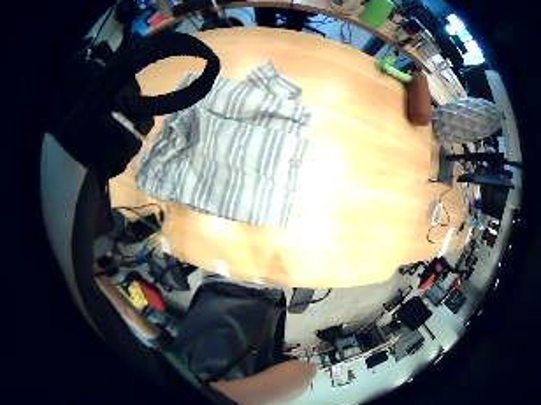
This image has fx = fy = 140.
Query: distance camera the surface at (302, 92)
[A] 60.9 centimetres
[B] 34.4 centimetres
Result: [B] 34.4 centimetres
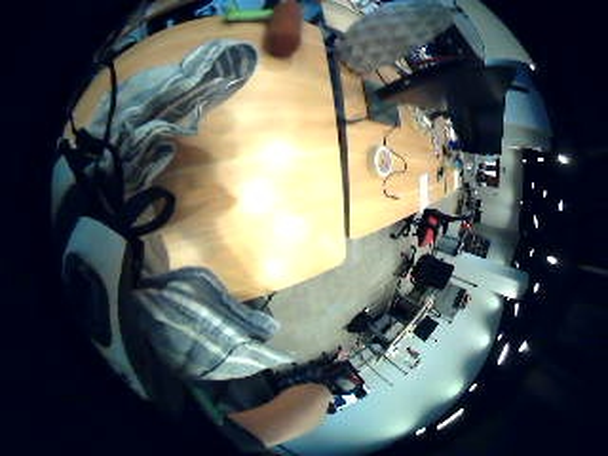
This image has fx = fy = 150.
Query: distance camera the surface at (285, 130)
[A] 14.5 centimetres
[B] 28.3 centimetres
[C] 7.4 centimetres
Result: [B] 28.3 centimetres
